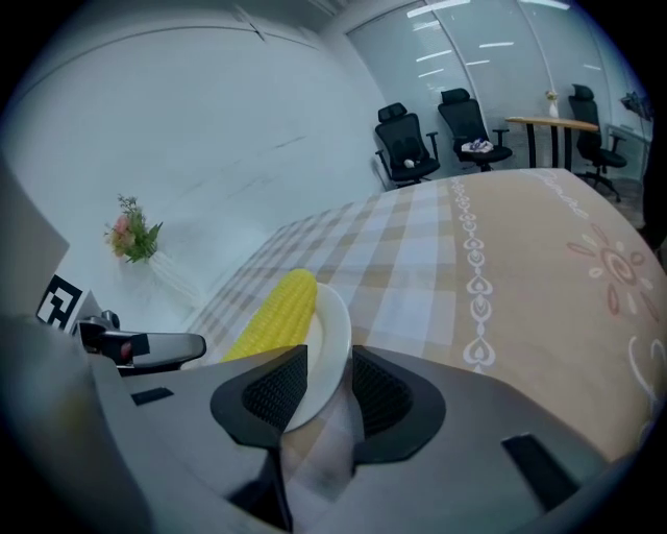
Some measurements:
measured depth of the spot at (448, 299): 0.096 metres
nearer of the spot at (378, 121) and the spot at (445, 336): the spot at (445, 336)
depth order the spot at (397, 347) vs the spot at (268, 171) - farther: the spot at (268, 171)
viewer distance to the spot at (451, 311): 0.089 metres
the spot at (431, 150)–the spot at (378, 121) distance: 0.765 metres
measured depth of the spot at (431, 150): 1.423 metres
